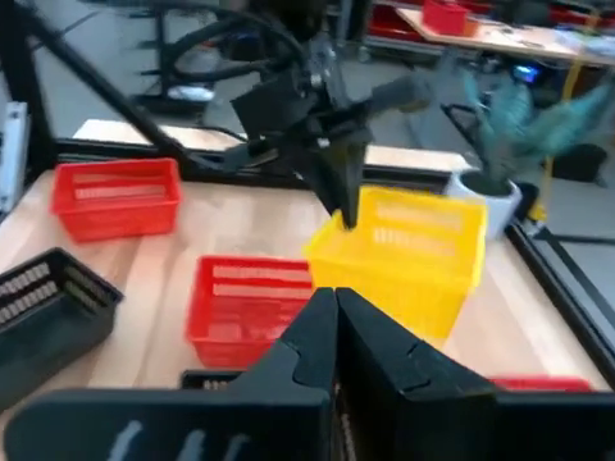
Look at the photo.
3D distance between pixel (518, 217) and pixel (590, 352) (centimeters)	25.0
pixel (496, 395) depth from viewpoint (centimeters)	3.6
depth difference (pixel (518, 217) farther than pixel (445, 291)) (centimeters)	43.3
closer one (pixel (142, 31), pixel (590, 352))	pixel (590, 352)
